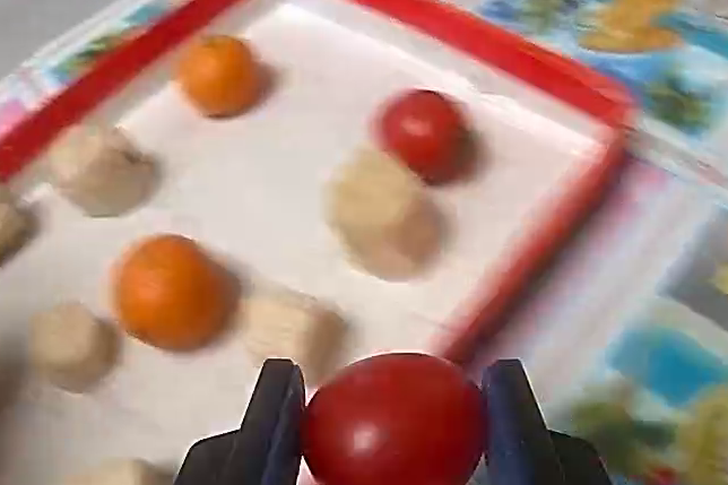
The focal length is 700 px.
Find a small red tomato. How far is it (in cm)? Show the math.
Position in the image: (418, 124)
Edges: (389, 102), (466, 161)
Span in the image = sqrt((466 - 389)^2 + (161 - 102)^2) = 97 px
Physical span ≈ 3.3 cm
Distance from the camera = focal length * physical span / span in the image = 700 * 3.3 / 97 = 23.8 cm
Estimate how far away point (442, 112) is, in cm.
23.1
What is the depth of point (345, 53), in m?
0.303
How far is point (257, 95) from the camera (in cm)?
29.4
